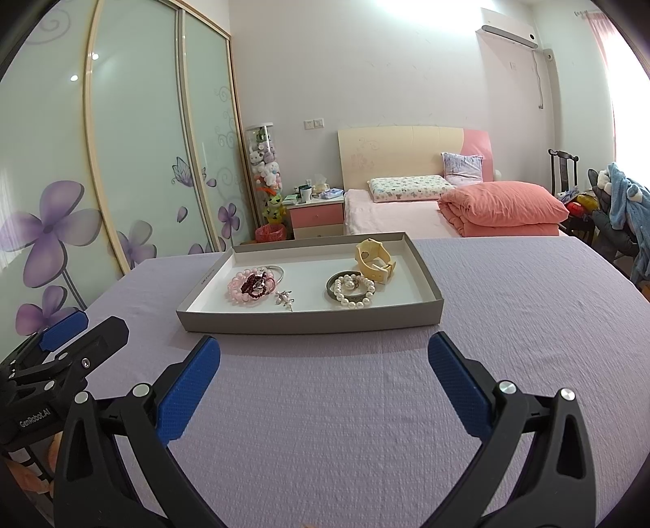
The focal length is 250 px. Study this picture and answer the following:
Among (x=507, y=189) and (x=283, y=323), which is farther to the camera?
(x=507, y=189)

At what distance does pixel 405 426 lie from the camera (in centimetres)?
16.1

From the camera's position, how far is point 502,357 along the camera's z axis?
19.5 cm

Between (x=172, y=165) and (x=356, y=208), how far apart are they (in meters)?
1.234

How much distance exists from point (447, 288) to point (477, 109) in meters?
2.462

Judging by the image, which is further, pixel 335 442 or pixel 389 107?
pixel 389 107

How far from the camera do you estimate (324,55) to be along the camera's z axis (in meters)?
1.672

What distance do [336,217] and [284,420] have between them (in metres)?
1.900

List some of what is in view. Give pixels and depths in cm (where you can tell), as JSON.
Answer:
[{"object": "pink quilt", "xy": [504, 207], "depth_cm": 96.5}, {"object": "dark red bead bracelet", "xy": [254, 283]}, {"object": "purple worktop", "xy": [366, 406], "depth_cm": 18.6}, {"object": "small silver brooch", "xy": [284, 299], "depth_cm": 33.5}, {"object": "cream watch", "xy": [375, 260]}, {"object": "white pearl bracelet", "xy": [354, 291]}]

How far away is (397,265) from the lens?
1.262 feet

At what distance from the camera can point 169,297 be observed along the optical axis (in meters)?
0.383

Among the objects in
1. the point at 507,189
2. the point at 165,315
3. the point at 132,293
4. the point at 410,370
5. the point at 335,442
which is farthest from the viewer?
the point at 507,189

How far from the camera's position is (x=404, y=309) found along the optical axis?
0.247 metres

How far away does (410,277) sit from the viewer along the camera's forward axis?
1.146 feet

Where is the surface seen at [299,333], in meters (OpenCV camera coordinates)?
(-0.028, 0.077, 0.272)

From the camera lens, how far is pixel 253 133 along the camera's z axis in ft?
6.356

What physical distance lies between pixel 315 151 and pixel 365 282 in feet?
6.733

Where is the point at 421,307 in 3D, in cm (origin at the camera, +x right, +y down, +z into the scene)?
(10.2, 4.6, 24.6)
